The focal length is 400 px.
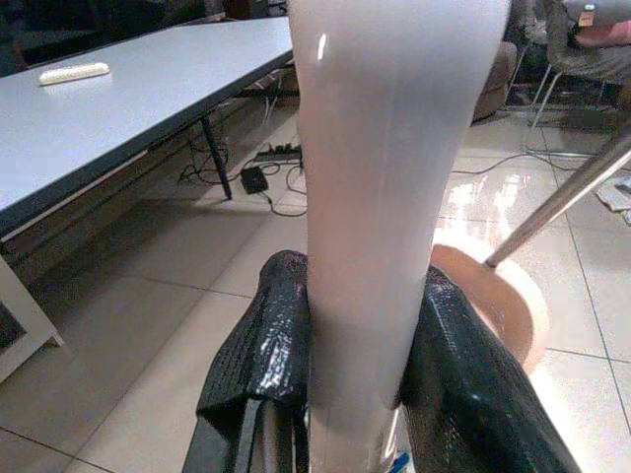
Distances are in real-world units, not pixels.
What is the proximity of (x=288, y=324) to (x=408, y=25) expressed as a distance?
1.97 inches

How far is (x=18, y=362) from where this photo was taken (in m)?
1.023

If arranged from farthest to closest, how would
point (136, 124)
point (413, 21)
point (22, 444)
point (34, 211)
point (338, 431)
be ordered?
point (22, 444), point (136, 124), point (34, 211), point (338, 431), point (413, 21)

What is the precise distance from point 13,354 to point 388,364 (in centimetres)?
124.6

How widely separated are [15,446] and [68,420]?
10.5 centimetres

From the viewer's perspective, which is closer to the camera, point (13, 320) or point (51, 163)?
point (51, 163)

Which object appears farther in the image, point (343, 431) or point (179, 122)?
point (179, 122)

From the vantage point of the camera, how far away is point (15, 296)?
98.0 centimetres

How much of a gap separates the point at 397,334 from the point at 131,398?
1.055 m

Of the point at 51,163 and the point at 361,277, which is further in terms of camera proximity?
the point at 51,163

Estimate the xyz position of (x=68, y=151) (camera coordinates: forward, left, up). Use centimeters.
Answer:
(46.5, 29.3, 10.1)

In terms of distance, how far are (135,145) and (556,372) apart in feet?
3.040

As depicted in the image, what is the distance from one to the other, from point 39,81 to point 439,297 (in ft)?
3.203

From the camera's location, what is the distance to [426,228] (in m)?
0.060

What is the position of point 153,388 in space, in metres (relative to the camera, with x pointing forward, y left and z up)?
(0.958, 0.399, -0.363)

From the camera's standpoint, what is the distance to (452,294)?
7.5 cm

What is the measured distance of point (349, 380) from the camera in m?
0.073

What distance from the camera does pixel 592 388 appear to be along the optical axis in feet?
2.735

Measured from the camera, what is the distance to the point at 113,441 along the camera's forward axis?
0.863m

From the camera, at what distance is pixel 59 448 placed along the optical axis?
86.8 cm

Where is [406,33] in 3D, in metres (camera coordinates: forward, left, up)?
(0.062, -0.013, 0.032)

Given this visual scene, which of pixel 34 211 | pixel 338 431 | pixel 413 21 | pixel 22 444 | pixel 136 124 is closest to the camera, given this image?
pixel 413 21

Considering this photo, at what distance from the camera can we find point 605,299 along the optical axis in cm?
100.8
